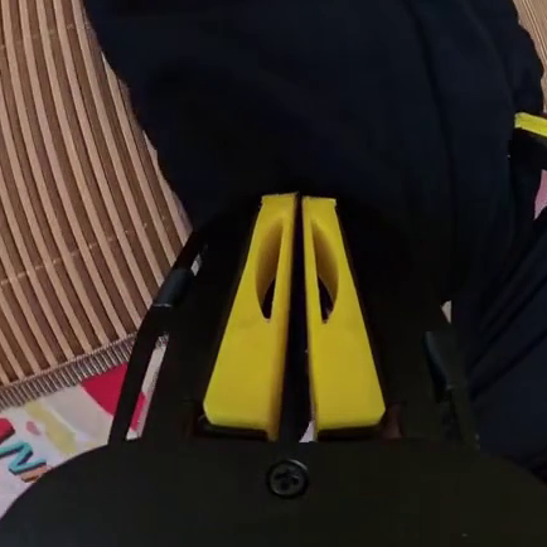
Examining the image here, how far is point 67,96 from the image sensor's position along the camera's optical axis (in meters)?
0.143

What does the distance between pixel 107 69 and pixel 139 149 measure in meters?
0.044

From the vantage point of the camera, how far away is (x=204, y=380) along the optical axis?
7.3cm

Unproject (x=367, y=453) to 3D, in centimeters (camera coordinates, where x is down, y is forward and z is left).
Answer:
(3.1, 5.5, -1.5)

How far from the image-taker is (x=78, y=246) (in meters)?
0.159

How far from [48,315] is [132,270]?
0.165 ft

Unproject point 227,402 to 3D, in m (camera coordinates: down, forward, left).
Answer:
(0.026, 0.070, 0.009)

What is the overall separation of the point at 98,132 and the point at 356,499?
6.84 inches

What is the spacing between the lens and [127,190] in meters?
0.163

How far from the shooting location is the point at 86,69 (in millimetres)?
142

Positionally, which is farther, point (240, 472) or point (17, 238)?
point (17, 238)

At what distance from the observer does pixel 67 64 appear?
138 mm

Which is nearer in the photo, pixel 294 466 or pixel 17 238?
pixel 294 466

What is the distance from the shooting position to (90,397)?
0.583 ft

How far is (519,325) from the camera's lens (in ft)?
1.316

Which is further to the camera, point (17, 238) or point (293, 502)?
point (17, 238)

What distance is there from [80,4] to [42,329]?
0.166m

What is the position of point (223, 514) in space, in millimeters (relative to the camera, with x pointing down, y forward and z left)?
(38, 50, 8)

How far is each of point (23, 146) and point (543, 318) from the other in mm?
549

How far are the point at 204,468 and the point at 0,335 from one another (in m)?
0.161

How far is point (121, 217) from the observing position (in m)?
0.165
